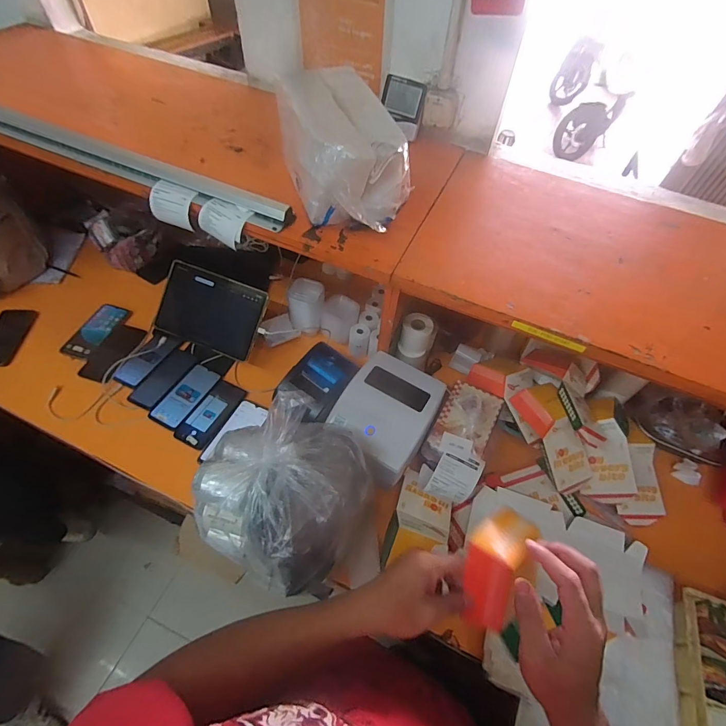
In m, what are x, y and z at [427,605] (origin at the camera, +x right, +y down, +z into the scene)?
(0.069, 0.260, 0.398)

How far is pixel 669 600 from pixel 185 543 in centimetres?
147.1

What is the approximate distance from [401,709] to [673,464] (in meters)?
0.824

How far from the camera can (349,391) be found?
2.461 ft

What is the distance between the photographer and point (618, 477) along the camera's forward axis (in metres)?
0.758

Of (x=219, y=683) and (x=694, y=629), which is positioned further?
(x=694, y=629)

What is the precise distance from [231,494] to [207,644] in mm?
196

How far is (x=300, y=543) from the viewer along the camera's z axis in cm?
53.4

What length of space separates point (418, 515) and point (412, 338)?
0.363 m

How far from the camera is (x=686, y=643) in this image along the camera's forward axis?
605 millimetres

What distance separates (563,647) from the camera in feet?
1.056

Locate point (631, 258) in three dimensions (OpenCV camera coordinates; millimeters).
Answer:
(465, -180, 649)

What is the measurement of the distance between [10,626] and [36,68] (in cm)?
189.8

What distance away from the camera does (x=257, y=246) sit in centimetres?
116.3

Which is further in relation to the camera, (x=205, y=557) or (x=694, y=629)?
(x=205, y=557)

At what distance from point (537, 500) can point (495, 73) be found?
83.4cm

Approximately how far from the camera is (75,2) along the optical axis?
1.067 meters

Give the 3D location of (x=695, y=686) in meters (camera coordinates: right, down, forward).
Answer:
(0.521, 0.508, 0.566)

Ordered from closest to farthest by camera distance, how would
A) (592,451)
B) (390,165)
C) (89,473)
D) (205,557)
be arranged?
(390,165) < (592,451) < (205,557) < (89,473)

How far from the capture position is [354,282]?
43.06 inches

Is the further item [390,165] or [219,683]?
[390,165]

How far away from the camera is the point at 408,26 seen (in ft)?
2.406

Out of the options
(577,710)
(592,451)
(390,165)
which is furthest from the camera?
(592,451)
